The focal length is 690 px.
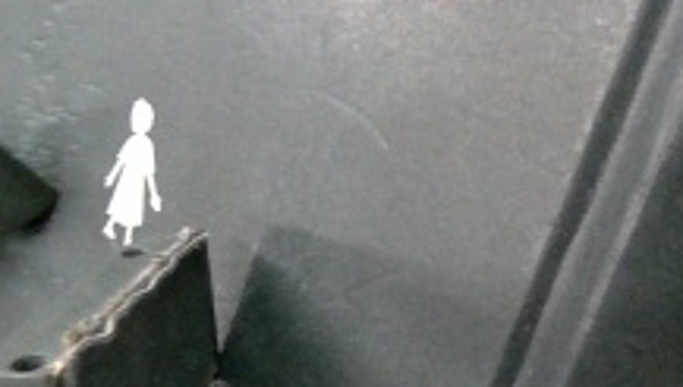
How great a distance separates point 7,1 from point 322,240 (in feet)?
0.306

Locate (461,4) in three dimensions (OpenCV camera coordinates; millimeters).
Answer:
(13, -20, 73)

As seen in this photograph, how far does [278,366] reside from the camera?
0.084 m

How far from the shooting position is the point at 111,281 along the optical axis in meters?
0.079

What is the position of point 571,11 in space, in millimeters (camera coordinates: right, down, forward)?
(22, -18, 65)

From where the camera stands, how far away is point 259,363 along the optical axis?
0.087 metres

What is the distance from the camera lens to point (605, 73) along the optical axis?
0.203 ft

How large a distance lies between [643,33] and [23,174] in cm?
10.7

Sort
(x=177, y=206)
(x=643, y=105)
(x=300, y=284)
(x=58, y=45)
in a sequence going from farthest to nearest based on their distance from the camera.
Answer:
(x=58, y=45) > (x=177, y=206) > (x=300, y=284) > (x=643, y=105)

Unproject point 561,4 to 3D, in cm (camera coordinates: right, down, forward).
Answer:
(2.1, -1.8, 6.5)

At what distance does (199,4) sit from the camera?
4.45 inches

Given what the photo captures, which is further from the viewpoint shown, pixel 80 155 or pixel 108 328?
pixel 80 155

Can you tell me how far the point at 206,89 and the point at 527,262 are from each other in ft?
0.210

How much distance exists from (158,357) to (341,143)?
3.6cm

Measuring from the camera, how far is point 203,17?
0.112 meters

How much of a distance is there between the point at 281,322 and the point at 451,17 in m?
0.041

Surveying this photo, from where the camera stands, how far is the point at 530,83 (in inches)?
2.63

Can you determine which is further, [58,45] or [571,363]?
[58,45]

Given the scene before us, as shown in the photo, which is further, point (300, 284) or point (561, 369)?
point (300, 284)

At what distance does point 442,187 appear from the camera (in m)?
0.072

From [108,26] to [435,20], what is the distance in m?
0.071

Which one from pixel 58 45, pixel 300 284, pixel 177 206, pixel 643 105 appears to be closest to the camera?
pixel 643 105

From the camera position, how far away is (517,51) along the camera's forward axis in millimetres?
68
